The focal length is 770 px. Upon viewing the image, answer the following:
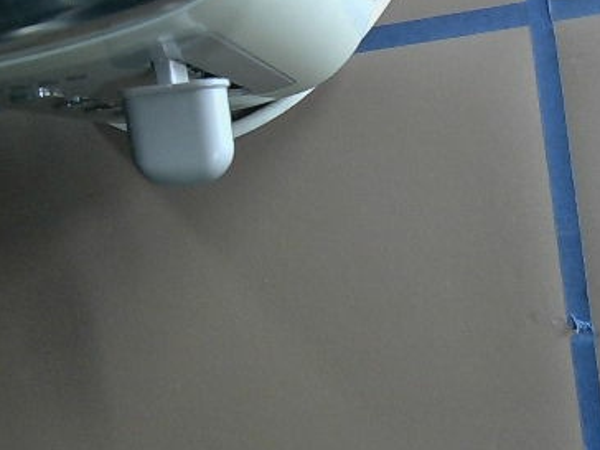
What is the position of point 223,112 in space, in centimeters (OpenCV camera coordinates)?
(-2.0, -2.9, 20.2)

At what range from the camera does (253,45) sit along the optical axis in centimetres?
21.0

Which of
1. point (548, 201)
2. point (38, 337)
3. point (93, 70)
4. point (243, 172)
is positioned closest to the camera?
point (93, 70)

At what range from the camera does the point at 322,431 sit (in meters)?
0.34

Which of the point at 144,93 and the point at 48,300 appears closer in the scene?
the point at 144,93

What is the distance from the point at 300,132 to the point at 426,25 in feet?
0.23

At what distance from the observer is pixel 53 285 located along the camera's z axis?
1.179 ft

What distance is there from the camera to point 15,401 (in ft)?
1.20

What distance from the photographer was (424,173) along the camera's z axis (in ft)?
1.06

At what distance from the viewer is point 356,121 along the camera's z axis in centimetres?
32.8

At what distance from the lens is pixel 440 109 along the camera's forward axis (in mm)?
321

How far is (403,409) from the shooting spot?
33.1 cm

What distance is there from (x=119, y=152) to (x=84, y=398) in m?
0.11

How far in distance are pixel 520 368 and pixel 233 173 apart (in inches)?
5.91

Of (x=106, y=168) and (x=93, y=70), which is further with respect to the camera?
(x=106, y=168)

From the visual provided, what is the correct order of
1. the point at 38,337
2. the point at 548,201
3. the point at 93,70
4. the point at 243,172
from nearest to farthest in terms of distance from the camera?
the point at 93,70 → the point at 548,201 → the point at 243,172 → the point at 38,337

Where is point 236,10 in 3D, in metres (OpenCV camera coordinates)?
(-0.014, -0.050, 0.181)

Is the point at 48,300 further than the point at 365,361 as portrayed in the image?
Yes

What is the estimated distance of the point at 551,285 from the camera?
31.6cm

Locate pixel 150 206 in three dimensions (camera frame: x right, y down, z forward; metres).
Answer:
(-0.065, -0.008, 0.348)

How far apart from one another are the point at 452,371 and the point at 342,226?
79 millimetres

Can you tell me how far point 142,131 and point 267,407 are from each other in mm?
178
